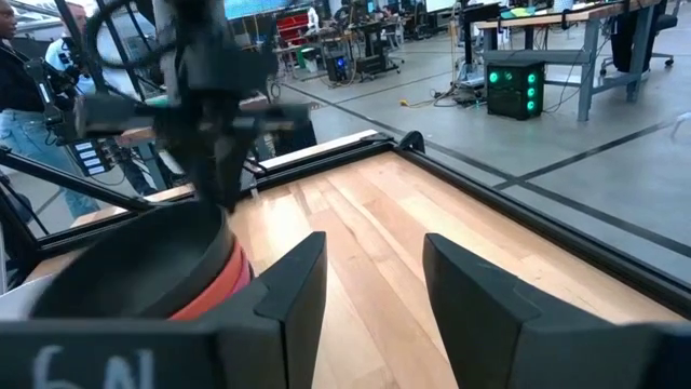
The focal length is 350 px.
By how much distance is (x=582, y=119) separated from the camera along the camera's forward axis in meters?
3.027

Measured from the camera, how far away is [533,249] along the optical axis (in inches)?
15.88

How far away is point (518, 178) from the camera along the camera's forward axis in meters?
2.364

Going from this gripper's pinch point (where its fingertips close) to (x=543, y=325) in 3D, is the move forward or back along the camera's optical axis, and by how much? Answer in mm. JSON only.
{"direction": "back", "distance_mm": 53}

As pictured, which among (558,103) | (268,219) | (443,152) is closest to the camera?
(268,219)

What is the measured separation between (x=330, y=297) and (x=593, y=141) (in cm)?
297.4

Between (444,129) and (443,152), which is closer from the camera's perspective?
(443,152)

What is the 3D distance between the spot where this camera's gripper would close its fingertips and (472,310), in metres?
0.040

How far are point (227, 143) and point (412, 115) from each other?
398.1 cm

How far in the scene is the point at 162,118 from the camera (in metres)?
0.269

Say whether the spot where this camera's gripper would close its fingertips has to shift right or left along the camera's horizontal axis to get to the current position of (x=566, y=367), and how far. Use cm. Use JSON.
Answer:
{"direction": "right", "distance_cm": 2.1}

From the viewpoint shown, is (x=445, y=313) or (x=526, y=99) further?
(x=526, y=99)

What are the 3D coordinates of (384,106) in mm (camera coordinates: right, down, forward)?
(523, -1101, 4459)

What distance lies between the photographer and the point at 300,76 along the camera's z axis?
531.1 centimetres

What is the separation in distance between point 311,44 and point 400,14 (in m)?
1.403

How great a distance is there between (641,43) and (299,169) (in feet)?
12.609

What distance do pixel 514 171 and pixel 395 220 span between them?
2249mm

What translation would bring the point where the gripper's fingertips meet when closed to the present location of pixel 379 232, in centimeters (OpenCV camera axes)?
(4.0, 4.1, 39.3)

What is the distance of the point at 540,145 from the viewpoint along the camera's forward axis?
108.49 inches

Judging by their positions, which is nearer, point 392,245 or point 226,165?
point 226,165

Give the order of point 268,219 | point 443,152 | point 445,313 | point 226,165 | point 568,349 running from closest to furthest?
point 568,349
point 445,313
point 226,165
point 268,219
point 443,152

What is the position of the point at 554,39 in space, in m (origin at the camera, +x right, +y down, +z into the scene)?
(2.232, -1.616, 3.623)

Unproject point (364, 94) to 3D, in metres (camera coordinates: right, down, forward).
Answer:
(0.286, -1.388, 4.932)

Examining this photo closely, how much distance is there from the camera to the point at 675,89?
10.404ft

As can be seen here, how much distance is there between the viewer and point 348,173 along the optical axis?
72.3 centimetres

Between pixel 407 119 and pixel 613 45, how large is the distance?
204.4cm

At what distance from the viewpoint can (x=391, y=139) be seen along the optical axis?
31.48 inches
